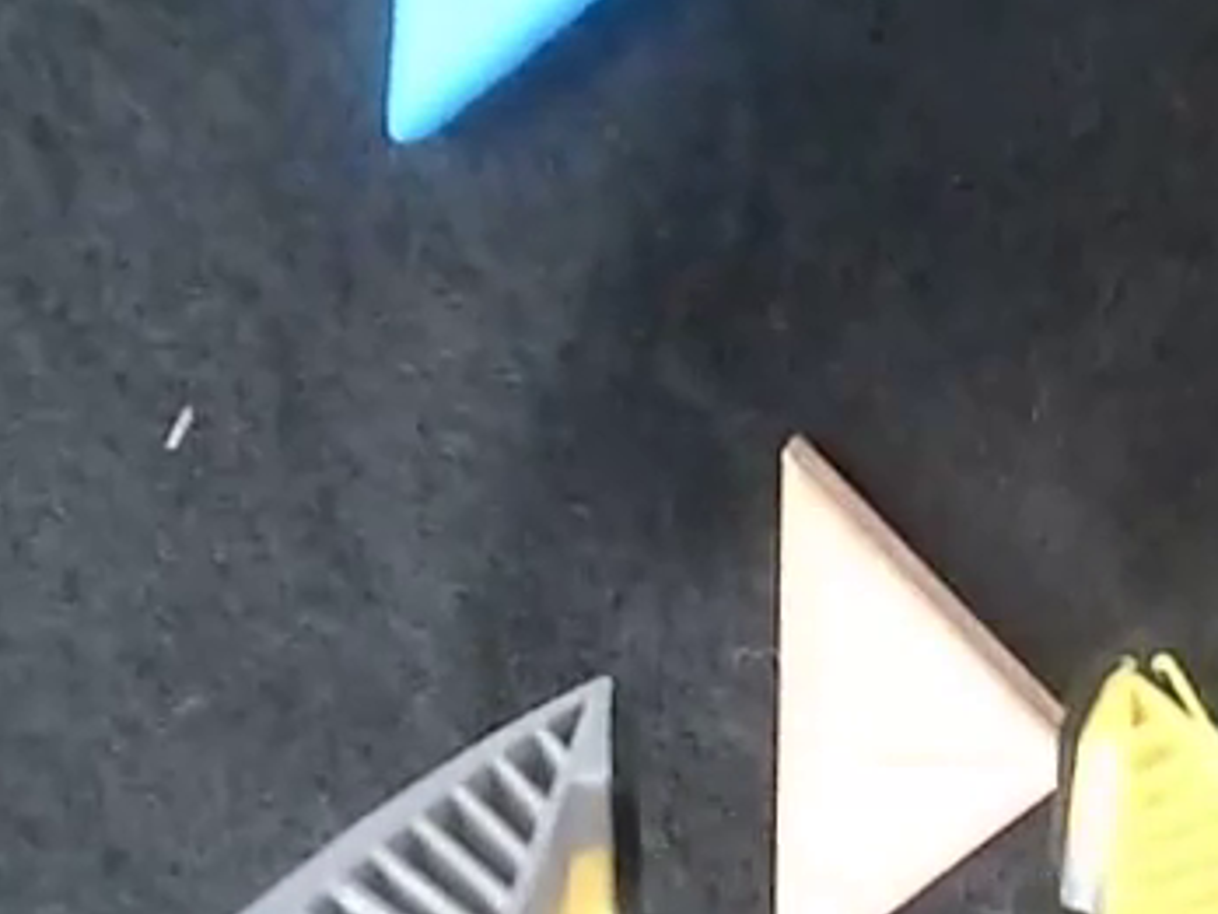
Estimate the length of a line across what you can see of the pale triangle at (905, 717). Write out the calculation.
Physical size ~ 2.4 cm
Edge pixels: (778, 715), (1062, 720)
Size in the image = sqrt((1062 - 778)**2 + (720 - 715)**2) = 284 px
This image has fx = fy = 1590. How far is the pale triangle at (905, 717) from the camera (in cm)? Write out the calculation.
Depth = focal length * physical size / size in the image = 1590 * 2.4 / 284 = 13.4 cm
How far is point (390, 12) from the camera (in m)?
0.118
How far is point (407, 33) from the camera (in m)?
0.110
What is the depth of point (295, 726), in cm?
13.9
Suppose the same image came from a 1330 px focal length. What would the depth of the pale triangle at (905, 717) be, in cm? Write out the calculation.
Depth = focal length * physical size / size in the image = 1330 * 2.4 / 284 = 11.2 cm
